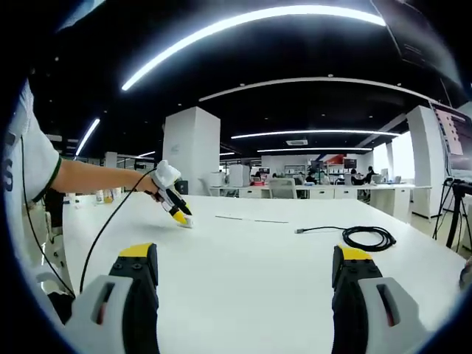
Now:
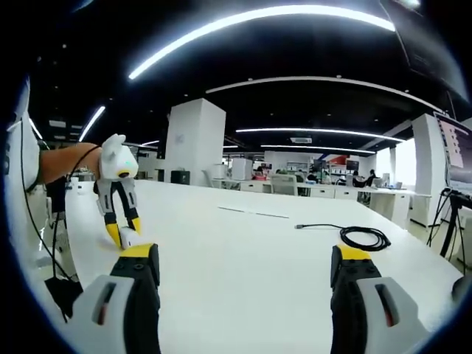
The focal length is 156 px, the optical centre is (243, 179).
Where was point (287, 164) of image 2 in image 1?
[284, 168]
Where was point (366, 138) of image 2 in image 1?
[362, 135]
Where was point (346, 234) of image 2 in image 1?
[349, 236]
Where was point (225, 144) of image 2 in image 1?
[221, 151]
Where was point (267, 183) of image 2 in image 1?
[265, 188]
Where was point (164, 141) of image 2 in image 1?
[160, 151]
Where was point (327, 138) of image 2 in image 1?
[322, 138]
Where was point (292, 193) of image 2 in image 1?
[291, 196]
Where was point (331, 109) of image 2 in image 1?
[325, 109]
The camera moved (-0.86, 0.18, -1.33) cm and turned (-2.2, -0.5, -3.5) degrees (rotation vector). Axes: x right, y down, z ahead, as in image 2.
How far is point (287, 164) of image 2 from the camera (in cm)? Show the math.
Match in image 1: (284, 168)
Lens distortion: small
Without the rotation = (284, 168) rotated by (2.2, 0.5, 3.5) degrees = (286, 165)
Disparity in x = 286 - 287 = -1 px, too small to triangulate
Depth ≈ 538.0 cm
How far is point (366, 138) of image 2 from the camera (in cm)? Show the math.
Match in image 1: (362, 135)
Lens distortion: too large to triangulate
Depth ≈ 425.8 cm
